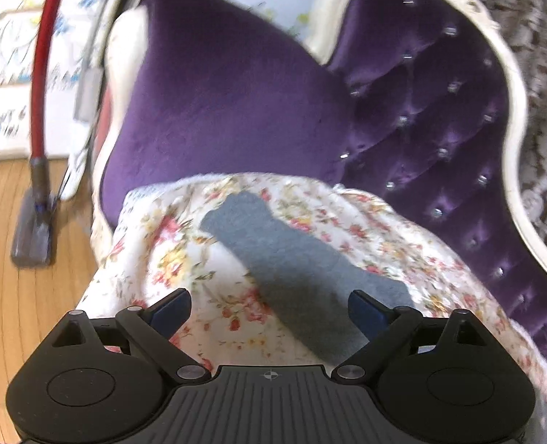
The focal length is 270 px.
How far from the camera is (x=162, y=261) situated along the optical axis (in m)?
0.174

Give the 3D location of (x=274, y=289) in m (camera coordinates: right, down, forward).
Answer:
(0.000, 0.046, 0.182)

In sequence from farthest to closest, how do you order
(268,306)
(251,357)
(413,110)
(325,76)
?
(413,110), (325,76), (268,306), (251,357)

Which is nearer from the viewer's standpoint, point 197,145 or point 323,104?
point 197,145

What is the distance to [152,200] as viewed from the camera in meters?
0.199

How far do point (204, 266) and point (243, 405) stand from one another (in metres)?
0.139

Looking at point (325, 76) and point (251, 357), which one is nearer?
point (251, 357)

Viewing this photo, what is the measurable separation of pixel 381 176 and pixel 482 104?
0.829ft

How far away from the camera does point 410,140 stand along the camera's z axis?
0.404 metres

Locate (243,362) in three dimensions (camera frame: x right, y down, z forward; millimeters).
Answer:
(-17, 82, 143)

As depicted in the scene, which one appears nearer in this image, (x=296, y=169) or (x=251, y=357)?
(x=251, y=357)

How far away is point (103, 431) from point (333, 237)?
255mm

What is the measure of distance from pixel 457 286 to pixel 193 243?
362mm

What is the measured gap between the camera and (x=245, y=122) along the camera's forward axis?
0.261 meters

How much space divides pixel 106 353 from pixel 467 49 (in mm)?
586

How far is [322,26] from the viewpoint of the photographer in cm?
32.5

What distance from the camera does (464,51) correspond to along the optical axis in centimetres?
31.5

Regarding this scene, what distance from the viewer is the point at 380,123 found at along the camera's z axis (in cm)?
39.5

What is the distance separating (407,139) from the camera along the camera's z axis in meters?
0.404

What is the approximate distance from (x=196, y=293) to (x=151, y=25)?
21.6cm

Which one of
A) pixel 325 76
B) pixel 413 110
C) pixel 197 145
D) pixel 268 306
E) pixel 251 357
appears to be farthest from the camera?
pixel 413 110

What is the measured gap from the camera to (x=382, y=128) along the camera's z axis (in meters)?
0.399

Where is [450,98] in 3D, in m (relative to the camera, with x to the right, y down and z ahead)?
(0.304, -0.215, 0.354)
